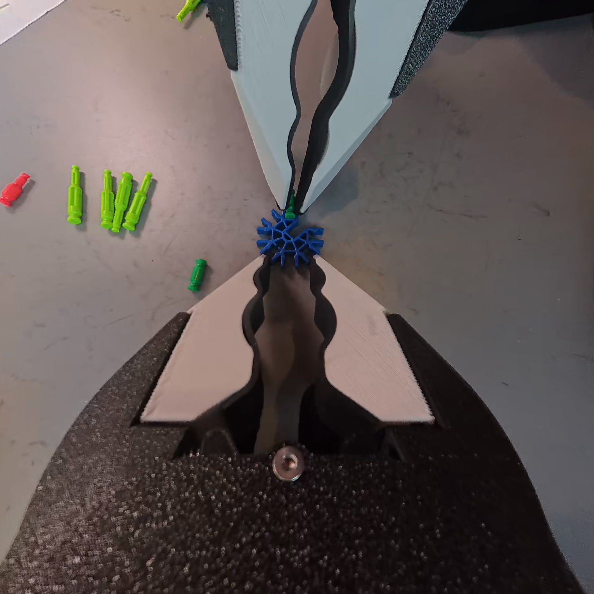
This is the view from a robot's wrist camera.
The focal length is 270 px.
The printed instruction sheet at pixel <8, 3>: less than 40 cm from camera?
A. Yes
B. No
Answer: A
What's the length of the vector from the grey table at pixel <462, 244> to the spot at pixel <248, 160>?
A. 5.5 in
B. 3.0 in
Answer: A
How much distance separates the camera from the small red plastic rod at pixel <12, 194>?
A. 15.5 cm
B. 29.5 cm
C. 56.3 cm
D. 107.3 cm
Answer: A
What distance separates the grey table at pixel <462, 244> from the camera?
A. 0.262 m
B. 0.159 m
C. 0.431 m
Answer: B
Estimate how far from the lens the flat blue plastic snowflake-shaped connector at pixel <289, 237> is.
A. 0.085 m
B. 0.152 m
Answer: B
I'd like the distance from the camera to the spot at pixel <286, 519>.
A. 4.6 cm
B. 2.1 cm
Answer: A
